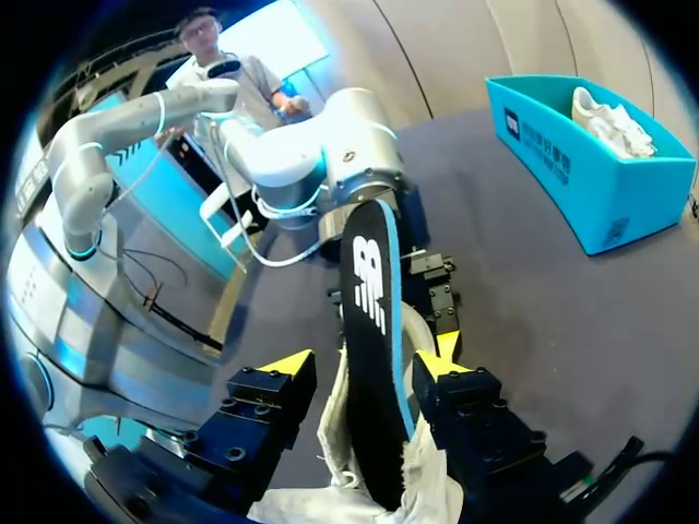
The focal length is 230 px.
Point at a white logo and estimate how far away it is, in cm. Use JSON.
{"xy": [367, 255], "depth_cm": 14.1}
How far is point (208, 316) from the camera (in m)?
1.945
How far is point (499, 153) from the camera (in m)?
0.364
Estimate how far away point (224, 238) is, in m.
1.769
